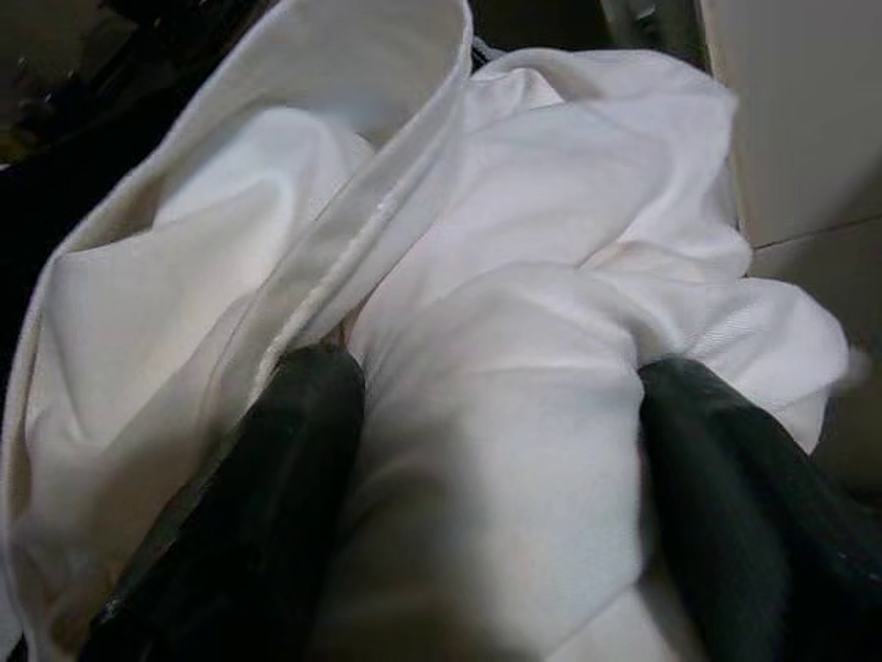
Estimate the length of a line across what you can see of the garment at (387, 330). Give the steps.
Actual size ≈ 16.0 cm
Opposite edges: (24, 330), (839, 330)
Size in the image = 839 - 24 = 815 px
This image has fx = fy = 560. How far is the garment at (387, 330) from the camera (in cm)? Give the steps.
Depth = focal length × actual size / size in the image = 560 × 16.0 / 815 = 11.0 cm
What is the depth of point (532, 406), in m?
0.074
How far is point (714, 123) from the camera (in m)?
0.148
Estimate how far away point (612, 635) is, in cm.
6.7
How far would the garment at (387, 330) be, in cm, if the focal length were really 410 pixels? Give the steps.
Depth = focal length × actual size / size in the image = 410 × 16.0 / 815 = 8.0 cm
